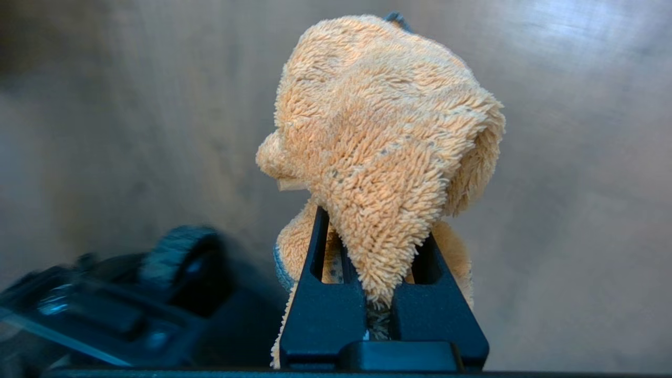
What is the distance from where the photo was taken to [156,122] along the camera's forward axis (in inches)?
19.62

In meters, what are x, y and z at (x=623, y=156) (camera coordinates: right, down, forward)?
(0.277, -0.033, 0.325)

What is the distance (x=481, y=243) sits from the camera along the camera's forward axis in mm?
412

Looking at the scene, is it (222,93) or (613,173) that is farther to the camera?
(222,93)

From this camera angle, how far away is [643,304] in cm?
38.1

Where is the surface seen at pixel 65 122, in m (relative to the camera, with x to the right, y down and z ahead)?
(-0.438, -0.111, 0.553)

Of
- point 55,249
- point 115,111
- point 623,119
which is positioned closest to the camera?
point 623,119

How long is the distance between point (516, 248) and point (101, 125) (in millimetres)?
617

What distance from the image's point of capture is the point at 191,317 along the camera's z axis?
1.417 ft

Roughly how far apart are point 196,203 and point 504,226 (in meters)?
0.445

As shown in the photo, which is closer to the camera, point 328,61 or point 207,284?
point 328,61

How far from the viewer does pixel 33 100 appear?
0.556 m

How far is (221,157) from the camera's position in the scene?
1.602ft

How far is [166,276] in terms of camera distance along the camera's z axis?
47.4cm

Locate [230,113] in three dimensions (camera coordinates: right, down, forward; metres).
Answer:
(-0.140, -0.102, 0.452)

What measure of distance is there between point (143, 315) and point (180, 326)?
4.9 cm

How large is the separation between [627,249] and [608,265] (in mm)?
26

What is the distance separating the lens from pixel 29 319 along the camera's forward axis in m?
0.400

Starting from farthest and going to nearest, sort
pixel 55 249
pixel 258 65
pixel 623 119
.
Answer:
pixel 55 249 > pixel 258 65 > pixel 623 119

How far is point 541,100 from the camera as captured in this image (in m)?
0.328

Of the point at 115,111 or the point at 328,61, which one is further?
the point at 115,111

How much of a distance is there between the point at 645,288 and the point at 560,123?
8.47 inches

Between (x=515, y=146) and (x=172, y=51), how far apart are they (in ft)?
1.404
